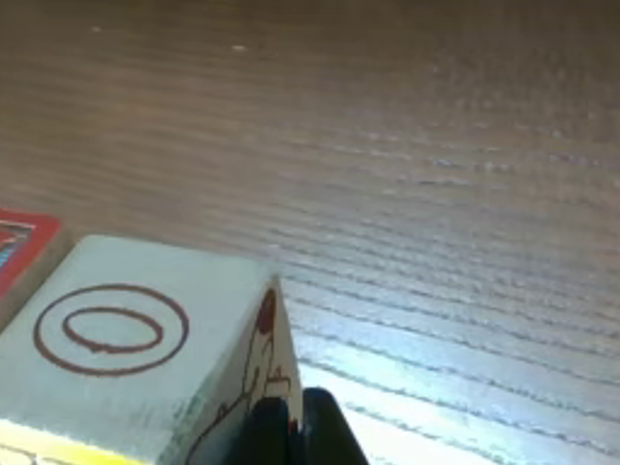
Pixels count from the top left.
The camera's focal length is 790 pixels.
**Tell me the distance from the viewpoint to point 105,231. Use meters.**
0.247

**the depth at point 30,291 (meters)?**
0.104

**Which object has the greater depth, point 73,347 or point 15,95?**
point 15,95

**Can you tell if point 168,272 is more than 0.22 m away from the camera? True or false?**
false

